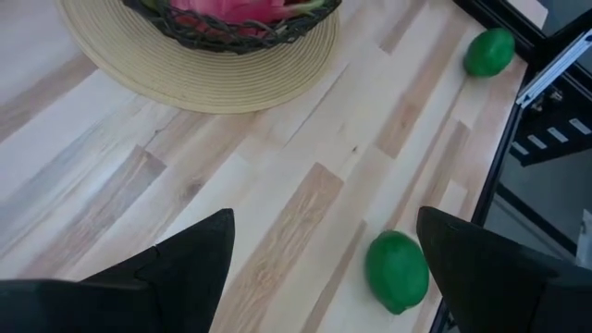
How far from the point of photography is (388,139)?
0.424 m

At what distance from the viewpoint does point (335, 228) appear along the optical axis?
1.191 feet

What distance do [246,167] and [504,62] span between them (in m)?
0.438

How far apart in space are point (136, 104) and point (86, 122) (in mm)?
52

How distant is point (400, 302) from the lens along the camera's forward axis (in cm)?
31.2

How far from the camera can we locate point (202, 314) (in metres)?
0.081

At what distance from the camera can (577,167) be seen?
1807mm

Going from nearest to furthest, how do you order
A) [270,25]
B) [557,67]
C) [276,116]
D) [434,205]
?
[270,25], [276,116], [434,205], [557,67]

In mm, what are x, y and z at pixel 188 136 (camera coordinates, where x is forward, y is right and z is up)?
(343, -127, 38)

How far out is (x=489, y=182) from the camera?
17.90 inches

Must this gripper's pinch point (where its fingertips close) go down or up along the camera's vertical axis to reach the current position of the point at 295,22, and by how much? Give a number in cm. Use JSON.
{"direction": "up", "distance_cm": 16.8}

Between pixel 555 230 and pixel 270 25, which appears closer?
pixel 270 25

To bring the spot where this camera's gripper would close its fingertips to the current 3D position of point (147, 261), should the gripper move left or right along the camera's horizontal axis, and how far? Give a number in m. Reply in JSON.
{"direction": "left", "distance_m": 0.044}

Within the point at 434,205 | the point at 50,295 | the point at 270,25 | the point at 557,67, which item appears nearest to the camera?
the point at 50,295

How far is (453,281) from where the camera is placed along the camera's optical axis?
0.278 ft

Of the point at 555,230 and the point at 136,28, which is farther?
the point at 555,230

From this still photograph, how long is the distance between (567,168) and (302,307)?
216.8 cm

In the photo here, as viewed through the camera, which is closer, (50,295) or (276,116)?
(50,295)

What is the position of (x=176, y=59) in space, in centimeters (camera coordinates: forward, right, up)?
(36.3, -15.0, 13.4)

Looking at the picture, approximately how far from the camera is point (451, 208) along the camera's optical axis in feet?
1.382

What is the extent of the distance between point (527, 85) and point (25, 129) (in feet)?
2.392

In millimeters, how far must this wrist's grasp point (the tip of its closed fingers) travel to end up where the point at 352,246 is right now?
270

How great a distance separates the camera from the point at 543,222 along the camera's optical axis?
5.200 ft

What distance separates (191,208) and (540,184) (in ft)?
6.533

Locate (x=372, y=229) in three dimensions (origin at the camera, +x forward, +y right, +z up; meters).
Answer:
(0.377, 0.092, -0.076)

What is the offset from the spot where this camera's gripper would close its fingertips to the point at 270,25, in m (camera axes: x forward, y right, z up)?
(0.183, -0.038, 0.160)

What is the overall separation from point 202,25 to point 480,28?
0.530m
